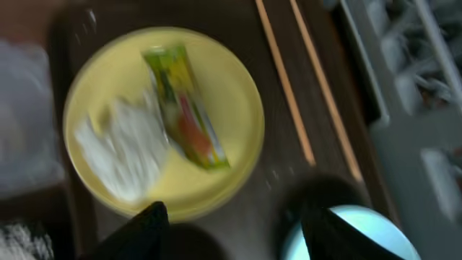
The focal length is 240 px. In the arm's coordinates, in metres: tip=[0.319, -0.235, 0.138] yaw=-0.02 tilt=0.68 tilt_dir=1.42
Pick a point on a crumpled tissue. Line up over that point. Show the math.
Crumpled tissue: pixel (123, 147)
Going straight down, the gripper lands at: (215, 195)
Offset right in the image ≈ -0.082 m
Offset up in the image ≈ 0.040 m
Image right, in the arm's axes = (cos(yaw), sin(yaw)) = (cos(-0.02), sin(-0.02)) = (1.000, -0.020)
Image up, in the arm's axes = (-sin(yaw), cos(yaw)) = (0.020, 1.000)
Move = offset right × image right + offset up × image up = -0.082 × (1.000, -0.020) + 0.040 × (0.020, 1.000) = (-0.081, 0.042) m
Goal = tip + move = (0.319, -0.235) + (-0.081, 0.042) = (0.238, -0.193) m
Distance to move = √((-0.081)² + 0.042²) = 0.091 m
Lined up before the move (within 0.02 m)? 0.091 ≥ 0.02, so no
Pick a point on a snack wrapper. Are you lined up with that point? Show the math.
Snack wrapper: pixel (183, 108)
Going straight down, the gripper lands at: (215, 195)
Offset right in the image ≈ -0.034 m
Offset up in the image ≈ 0.082 m
Image right, in the arm's axes = (cos(yaw), sin(yaw)) = (cos(-0.02), sin(-0.02)) = (1.000, -0.020)
Image up, in the arm's axes = (-sin(yaw), cos(yaw)) = (0.020, 1.000)
Move = offset right × image right + offset up × image up = -0.034 × (1.000, -0.020) + 0.082 × (0.020, 1.000) = (-0.032, 0.083) m
Goal = tip + move = (0.319, -0.235) + (-0.032, 0.083) = (0.287, -0.152) m
Distance to move = √((-0.032)² + 0.083²) = 0.089 m
Lined up (within 0.02 m)? 0.089 ≥ 0.02, so no
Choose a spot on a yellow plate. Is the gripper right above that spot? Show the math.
Yellow plate: pixel (231, 94)
Going straight down, the gripper lands at: (215, 195)
Offset right in the image ≈ 0.014 m
Offset up in the image ≈ 0.103 m
Image right, in the arm's axes = (cos(yaw), sin(yaw)) = (cos(-0.02), sin(-0.02)) = (1.000, -0.020)
Image up, in the arm's axes = (-sin(yaw), cos(yaw)) = (0.020, 1.000)
Move = offset right × image right + offset up × image up = 0.014 × (1.000, -0.020) + 0.103 × (0.020, 1.000) = (0.016, 0.103) m
Goal = tip + move = (0.319, -0.235) + (0.016, 0.103) = (0.335, -0.132) m
Distance to move = √(0.016² + 0.103²) = 0.104 m
Lined up (within 0.02 m)? 0.104 ≥ 0.02, so no
